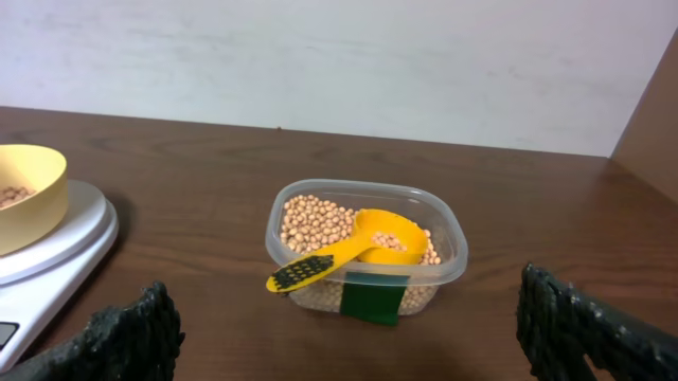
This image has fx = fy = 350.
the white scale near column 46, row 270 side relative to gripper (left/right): Left.
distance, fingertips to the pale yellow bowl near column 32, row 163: 35.2 cm.
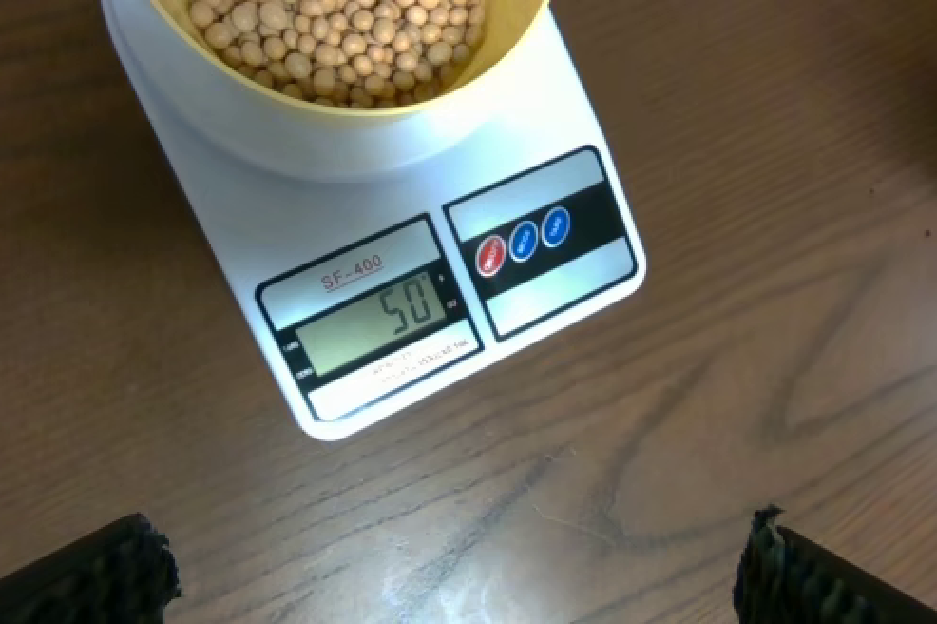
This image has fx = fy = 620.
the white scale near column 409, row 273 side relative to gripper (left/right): Left.
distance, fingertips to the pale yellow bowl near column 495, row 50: 14.6 cm.
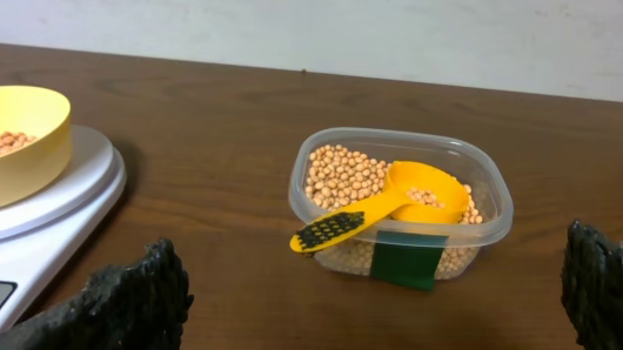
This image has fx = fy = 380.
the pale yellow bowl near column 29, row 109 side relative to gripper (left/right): Left.
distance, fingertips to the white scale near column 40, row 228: 28.6 cm.
